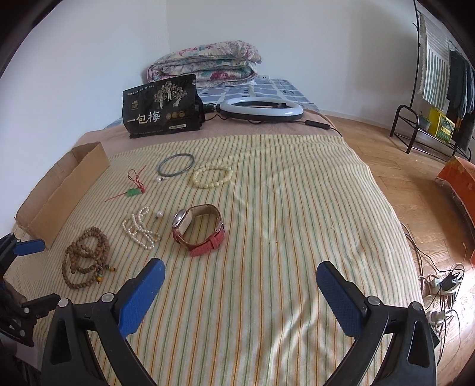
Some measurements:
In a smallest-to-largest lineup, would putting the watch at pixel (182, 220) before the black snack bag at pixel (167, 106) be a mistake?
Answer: No.
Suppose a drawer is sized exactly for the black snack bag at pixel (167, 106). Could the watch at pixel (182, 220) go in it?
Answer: Yes.
